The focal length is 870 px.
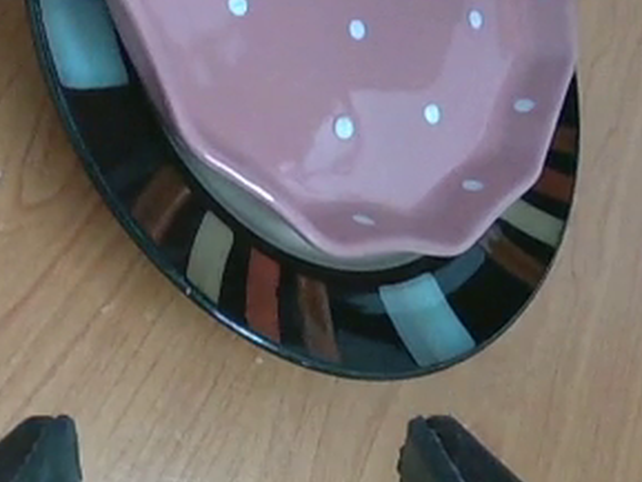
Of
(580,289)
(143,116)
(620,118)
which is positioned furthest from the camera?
(620,118)

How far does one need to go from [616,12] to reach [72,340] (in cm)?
32.4

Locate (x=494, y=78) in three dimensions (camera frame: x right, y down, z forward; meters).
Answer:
(0.060, -0.058, 0.310)

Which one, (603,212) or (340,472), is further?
(603,212)

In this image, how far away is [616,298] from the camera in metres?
0.38

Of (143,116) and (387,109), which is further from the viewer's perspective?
(387,109)

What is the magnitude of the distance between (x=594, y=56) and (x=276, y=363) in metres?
0.23

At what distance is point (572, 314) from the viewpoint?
361mm

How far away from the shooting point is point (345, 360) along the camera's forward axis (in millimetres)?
240

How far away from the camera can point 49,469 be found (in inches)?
3.32

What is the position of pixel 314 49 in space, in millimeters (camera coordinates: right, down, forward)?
(-2, -57, 255)

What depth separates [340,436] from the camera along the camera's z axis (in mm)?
273

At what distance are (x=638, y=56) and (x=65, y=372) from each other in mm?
332

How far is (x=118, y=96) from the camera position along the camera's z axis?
0.21m

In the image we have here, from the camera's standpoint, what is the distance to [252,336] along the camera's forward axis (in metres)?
0.22

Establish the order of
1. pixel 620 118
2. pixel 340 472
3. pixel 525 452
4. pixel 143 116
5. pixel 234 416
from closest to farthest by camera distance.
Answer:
pixel 143 116
pixel 234 416
pixel 340 472
pixel 525 452
pixel 620 118

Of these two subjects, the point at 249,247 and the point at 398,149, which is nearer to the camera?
the point at 249,247

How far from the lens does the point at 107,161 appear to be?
20.2cm

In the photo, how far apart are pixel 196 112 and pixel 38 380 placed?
77mm

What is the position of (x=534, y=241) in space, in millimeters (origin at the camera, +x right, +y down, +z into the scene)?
(73, -1, 310)

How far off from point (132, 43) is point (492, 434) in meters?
0.19

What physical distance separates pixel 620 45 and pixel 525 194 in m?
0.15

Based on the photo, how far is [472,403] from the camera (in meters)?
0.31
